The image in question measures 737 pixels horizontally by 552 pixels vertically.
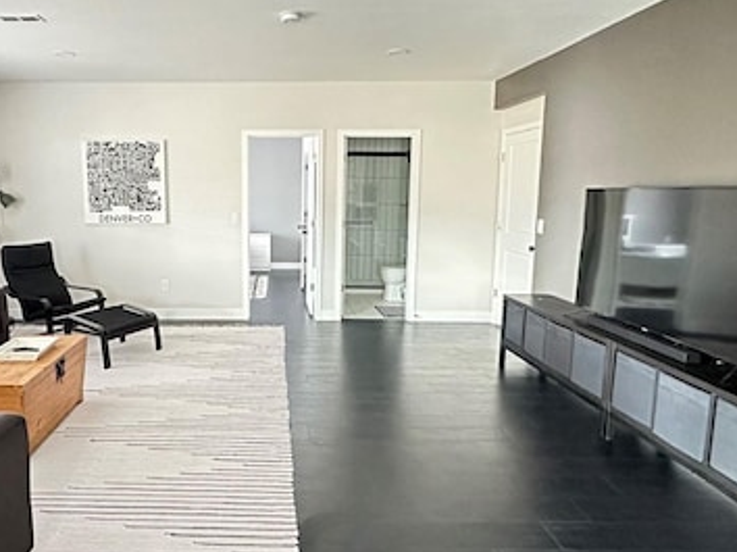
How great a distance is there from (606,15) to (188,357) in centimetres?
377

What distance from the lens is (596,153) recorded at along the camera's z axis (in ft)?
14.4

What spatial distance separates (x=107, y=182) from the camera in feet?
18.2

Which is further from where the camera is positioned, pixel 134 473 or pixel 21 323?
pixel 21 323

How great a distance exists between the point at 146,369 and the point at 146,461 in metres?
1.49

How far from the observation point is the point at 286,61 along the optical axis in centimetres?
474

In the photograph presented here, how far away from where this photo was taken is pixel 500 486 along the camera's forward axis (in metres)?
2.86

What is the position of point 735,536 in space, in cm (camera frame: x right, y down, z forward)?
(143, 104, 266)

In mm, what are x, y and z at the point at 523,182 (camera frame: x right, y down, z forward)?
(1386, -892, 5729)

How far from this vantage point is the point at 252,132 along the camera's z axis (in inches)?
226

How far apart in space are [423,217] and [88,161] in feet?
11.8

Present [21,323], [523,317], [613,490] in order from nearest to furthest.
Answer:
[613,490] < [523,317] < [21,323]

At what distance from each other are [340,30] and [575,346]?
2.54 m

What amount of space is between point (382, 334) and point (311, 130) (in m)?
2.19

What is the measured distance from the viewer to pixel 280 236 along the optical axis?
942 centimetres

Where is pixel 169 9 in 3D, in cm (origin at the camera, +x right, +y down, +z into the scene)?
(-120, -161, 320)

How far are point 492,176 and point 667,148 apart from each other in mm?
2620

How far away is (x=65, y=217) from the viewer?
18.2 ft

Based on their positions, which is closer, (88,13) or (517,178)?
(88,13)

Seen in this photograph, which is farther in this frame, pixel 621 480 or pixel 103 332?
pixel 103 332

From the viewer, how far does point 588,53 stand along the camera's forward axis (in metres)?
4.45

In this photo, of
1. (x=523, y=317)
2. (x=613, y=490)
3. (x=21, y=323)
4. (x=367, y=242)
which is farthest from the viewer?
(x=367, y=242)

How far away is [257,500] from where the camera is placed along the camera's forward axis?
8.17ft
